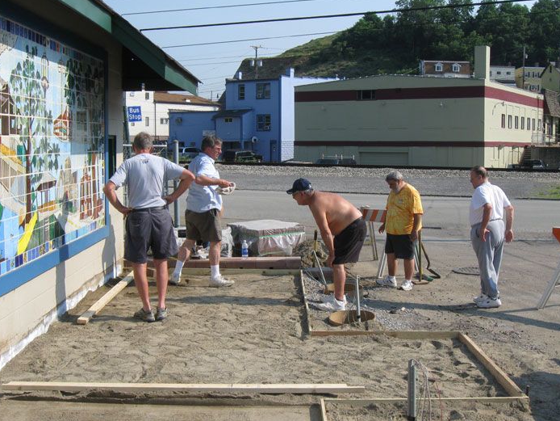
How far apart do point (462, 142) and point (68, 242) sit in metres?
52.2

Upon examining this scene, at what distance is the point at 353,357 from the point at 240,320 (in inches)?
65.1

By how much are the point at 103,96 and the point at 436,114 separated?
51.1 metres

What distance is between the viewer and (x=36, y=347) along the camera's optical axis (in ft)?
20.4

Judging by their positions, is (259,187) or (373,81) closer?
(259,187)

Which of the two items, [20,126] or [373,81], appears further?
[373,81]

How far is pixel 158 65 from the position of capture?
808 centimetres

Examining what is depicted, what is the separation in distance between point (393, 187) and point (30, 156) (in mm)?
4824

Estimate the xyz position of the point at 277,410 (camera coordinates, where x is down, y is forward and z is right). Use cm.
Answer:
(144, 494, -1)

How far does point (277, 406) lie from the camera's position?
16.4 feet

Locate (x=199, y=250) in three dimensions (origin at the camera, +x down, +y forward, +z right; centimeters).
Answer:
(61, 1055, -124)

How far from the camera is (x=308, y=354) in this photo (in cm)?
618

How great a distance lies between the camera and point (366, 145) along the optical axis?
5997cm

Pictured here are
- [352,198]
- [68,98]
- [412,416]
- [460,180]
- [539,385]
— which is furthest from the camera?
[460,180]

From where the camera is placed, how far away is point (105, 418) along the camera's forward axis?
4.76 m

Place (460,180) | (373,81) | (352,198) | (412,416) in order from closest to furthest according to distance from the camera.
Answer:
(412,416) → (352,198) → (460,180) → (373,81)

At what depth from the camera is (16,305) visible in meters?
5.99

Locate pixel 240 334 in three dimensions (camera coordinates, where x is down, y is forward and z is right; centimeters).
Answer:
(123, 680, -39)

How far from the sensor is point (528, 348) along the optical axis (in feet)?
21.5

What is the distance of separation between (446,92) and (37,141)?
175ft

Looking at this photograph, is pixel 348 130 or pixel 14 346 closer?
pixel 14 346

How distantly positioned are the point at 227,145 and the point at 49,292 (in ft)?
206

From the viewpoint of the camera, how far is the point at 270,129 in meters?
68.1
